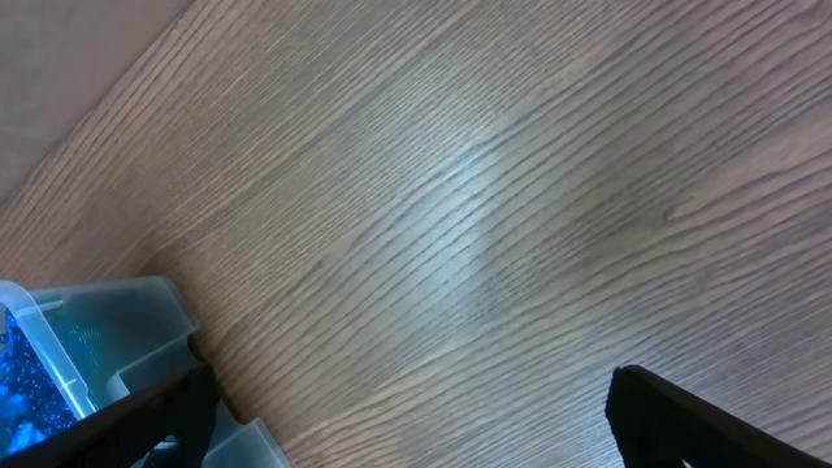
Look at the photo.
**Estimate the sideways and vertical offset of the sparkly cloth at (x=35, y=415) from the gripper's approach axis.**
Move 27 centimeters left and 18 centimeters down.

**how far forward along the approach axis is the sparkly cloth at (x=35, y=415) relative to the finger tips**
15 centimeters more.

